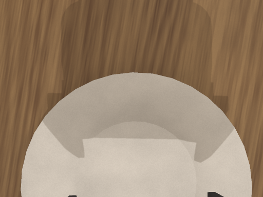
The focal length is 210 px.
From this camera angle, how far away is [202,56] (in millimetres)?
158

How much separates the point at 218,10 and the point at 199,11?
0.046 feet

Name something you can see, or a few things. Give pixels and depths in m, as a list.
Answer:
- plate (135, 144): 0.155 m

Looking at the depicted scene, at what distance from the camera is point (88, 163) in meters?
0.156

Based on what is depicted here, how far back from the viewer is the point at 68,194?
153 mm

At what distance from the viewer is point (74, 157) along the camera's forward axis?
0.506 feet

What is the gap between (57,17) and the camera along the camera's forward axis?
0.525 feet

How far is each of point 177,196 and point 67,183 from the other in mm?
83

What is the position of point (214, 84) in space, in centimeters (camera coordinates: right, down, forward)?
(6.4, -1.1, 15.8)

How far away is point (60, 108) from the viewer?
14.6 centimetres

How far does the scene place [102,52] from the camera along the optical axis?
15.9 centimetres

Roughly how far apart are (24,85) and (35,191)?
0.079 metres

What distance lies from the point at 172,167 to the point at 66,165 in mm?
79

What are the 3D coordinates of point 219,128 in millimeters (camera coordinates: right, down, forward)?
(62, 22, 145)

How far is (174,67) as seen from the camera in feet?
0.520
